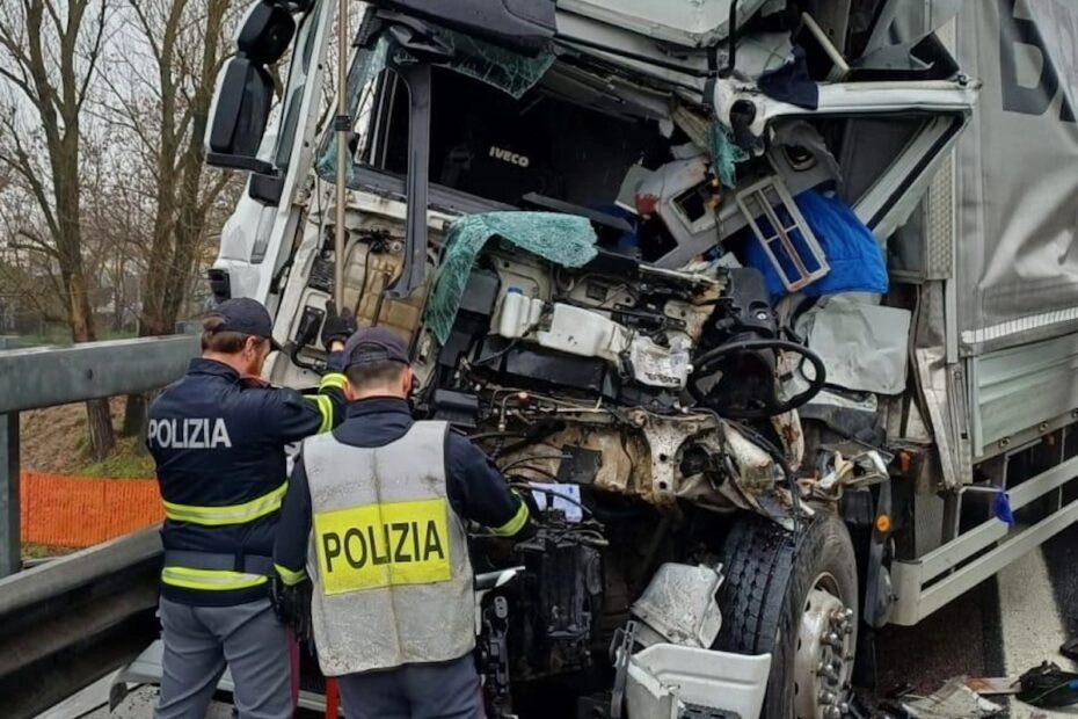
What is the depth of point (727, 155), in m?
3.463
